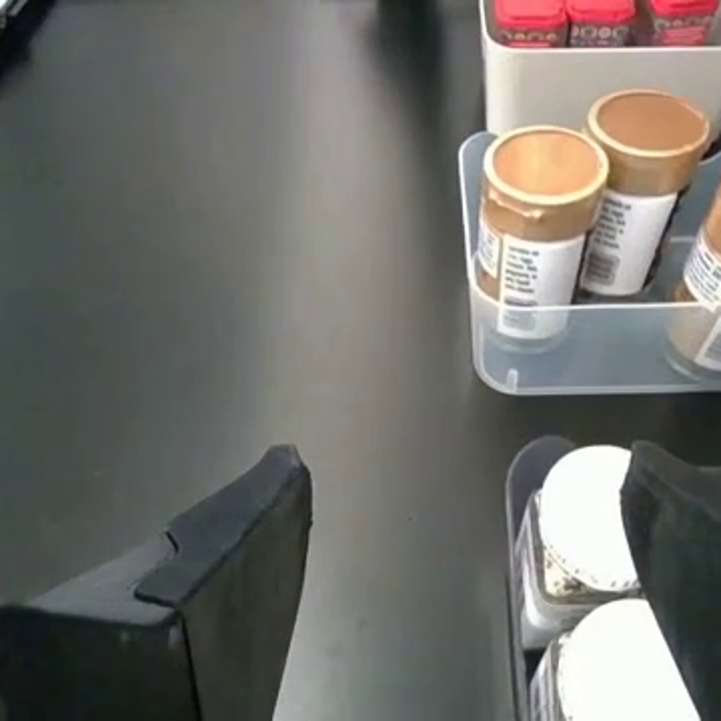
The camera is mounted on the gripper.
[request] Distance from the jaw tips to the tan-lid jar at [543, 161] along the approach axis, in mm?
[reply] 226mm
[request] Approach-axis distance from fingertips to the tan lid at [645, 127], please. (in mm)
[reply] 243mm
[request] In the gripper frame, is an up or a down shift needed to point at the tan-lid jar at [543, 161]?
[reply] up
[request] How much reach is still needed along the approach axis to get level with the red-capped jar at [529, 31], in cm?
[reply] 40.8cm
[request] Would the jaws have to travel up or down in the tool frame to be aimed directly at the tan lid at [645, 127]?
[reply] up
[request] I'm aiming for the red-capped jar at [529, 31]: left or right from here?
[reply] right
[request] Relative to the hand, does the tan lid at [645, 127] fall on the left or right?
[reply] right
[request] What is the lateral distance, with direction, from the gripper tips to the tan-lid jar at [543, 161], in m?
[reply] 0.055m to the right
